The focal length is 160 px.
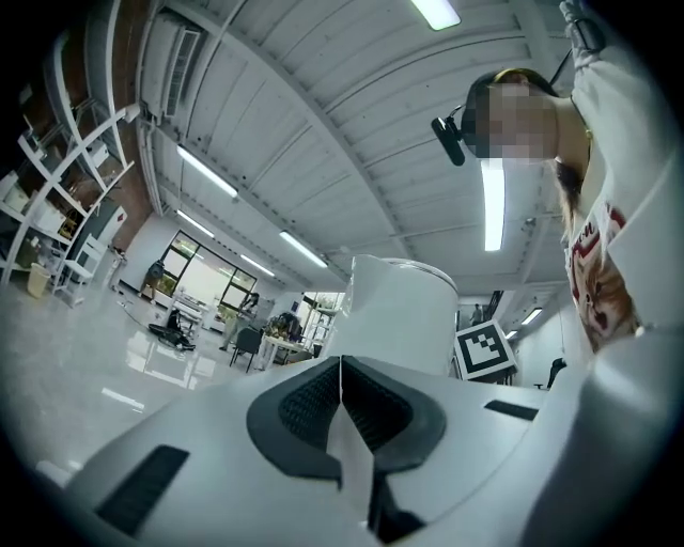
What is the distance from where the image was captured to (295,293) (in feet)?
18.922

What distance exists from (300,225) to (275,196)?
2.604 ft

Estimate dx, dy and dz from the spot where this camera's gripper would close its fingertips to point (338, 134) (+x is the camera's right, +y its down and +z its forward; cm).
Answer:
(-3.3, -155.9, 129.3)

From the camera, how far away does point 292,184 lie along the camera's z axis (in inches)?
89.62

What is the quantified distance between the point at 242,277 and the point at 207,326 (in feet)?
6.692

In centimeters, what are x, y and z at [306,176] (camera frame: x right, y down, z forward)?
(-50.0, -141.4, 210.0)

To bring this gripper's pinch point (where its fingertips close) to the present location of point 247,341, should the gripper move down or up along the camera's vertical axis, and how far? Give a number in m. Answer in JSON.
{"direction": "down", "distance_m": 1.221}

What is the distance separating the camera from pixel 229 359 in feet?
9.287

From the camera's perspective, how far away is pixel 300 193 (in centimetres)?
242.0

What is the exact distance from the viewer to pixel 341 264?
4.132 metres

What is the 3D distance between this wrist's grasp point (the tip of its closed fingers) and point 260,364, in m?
4.056

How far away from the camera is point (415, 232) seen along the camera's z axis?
228.2 centimetres

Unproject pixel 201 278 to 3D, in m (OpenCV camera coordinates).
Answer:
(-4.530, 0.149, 4.268)

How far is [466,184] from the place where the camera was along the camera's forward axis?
148.6cm

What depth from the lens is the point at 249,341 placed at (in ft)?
8.724

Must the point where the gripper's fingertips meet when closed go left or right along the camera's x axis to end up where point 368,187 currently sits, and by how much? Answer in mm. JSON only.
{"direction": "right", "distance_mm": 324}

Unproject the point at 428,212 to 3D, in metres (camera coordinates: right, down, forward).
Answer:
(1.251, -0.885, 2.048)

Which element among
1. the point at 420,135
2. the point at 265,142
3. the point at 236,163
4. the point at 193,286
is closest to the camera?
the point at 420,135

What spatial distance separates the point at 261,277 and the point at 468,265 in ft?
19.532

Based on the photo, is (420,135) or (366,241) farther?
(366,241)

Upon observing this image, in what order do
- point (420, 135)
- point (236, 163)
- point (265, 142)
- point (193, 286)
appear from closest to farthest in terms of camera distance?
point (420, 135)
point (265, 142)
point (236, 163)
point (193, 286)

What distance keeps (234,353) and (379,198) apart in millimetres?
3715

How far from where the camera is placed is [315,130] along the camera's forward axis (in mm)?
1484

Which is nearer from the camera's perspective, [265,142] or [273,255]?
[265,142]

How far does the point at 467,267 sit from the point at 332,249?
9.561ft

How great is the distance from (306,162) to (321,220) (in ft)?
3.676
